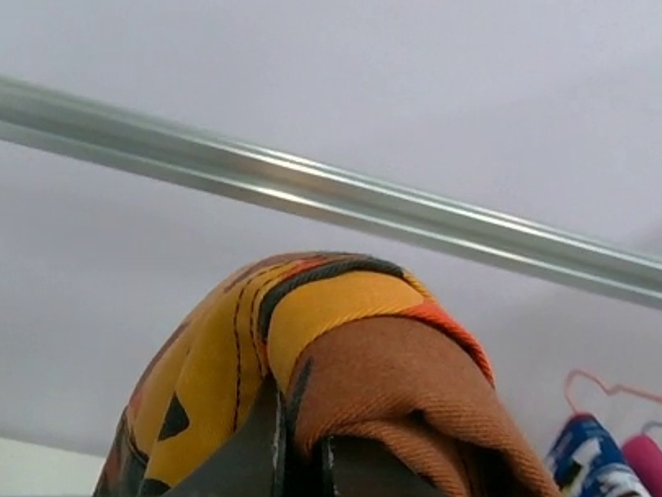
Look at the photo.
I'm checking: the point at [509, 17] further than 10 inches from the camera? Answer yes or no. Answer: Yes
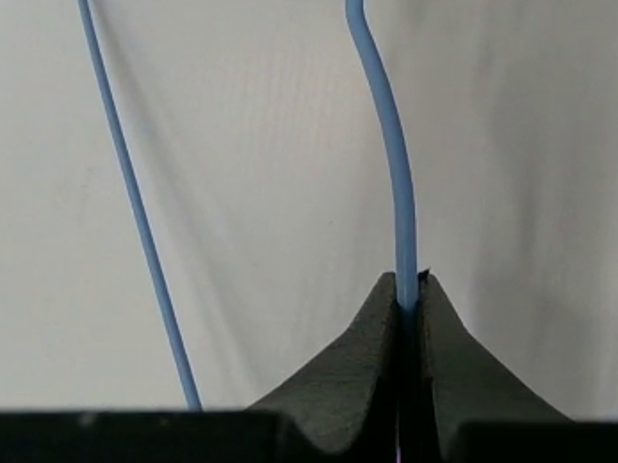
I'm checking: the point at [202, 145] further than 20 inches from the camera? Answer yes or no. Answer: No
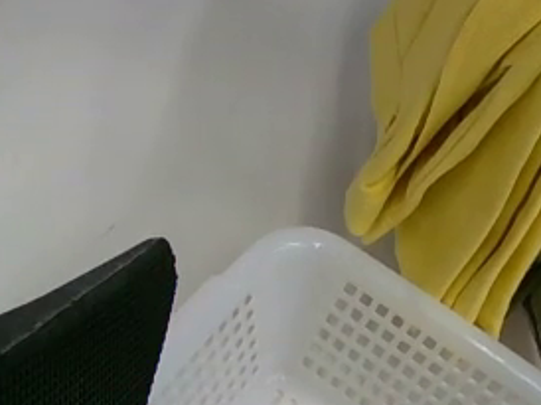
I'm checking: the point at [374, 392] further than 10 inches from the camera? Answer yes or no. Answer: Yes
